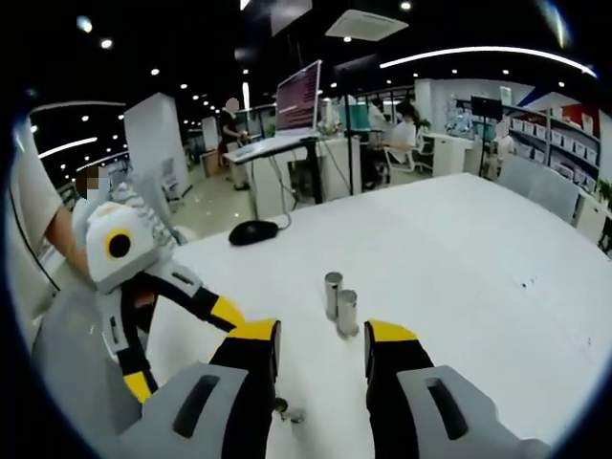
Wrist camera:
Prompt: How far does the camera sit from the black mouse at pixel (254, 233)? (in cm) Reply in plain English.
Response: The black mouse at pixel (254, 233) lies at roughly 40.6 cm from the camera.

Prompt: Distance of pixel (247, 230) from the lens? (in cm) Reply in plain English.
Response: The distance between the lens and pixel (247, 230) is 40.5 cm.

Prompt: How much greater is the camera distance to pixel (215, 119) than to pixel (274, 281)? (in cm) Reply in plain English.
Response: From the camera, pixel (215, 119) is more distant than pixel (274, 281) by 399.3 cm.

Prompt: Is pixel (391, 100) more distant from the camera than 820 cm?
Response: No

